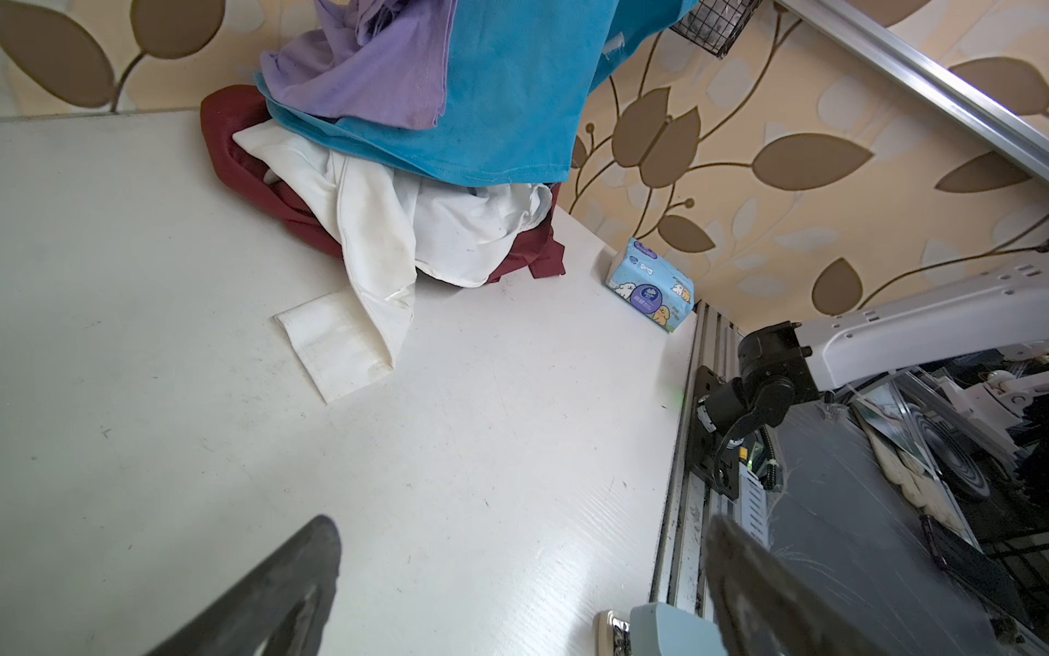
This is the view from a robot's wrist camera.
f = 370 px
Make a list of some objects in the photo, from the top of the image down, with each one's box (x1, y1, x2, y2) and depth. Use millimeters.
purple cloth: [261, 0, 457, 130]; 325 mm
blue cloth: [256, 0, 687, 186]; 322 mm
dark red cloth: [201, 85, 565, 282]; 393 mm
white cloth: [233, 120, 551, 403]; 360 mm
blue tissue pack: [606, 238, 694, 332]; 570 mm

